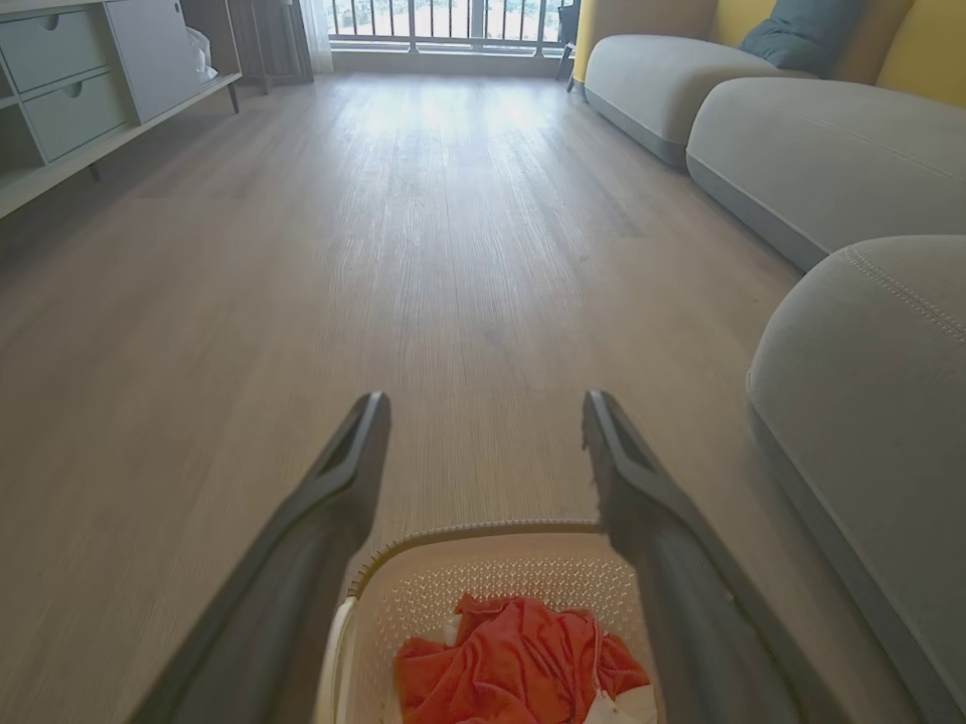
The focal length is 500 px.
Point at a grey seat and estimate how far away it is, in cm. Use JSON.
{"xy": [949, 370], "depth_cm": 40.7}
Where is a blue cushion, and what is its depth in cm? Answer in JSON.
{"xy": [801, 36], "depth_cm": 162.7}
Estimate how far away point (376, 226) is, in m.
1.333
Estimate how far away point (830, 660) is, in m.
0.506
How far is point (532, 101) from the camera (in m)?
2.654
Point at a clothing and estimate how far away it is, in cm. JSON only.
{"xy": [515, 675], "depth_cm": 41.1}
